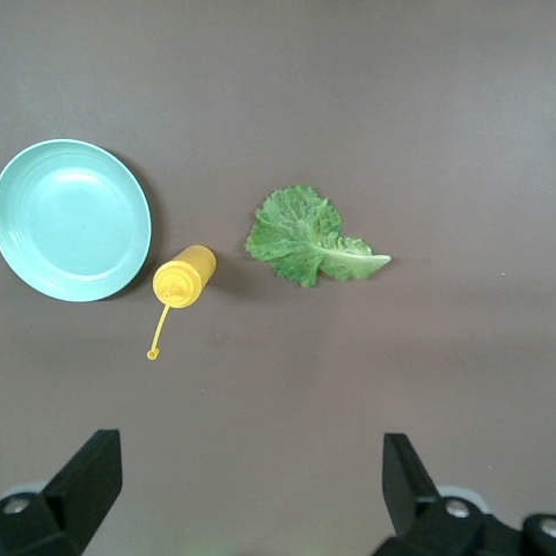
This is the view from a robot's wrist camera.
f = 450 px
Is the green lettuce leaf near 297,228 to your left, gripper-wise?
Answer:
No
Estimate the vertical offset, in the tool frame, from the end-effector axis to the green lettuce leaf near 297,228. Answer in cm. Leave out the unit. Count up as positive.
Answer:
7.7
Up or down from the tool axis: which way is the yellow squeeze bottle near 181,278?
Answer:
up
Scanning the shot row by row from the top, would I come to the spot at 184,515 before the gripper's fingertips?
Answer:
No
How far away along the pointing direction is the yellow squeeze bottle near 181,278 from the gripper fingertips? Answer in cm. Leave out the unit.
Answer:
27.3
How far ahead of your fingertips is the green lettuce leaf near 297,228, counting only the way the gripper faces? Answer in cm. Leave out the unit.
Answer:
39.8
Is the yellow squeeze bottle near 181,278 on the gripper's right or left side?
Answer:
left
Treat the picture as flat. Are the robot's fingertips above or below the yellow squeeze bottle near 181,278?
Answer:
Below
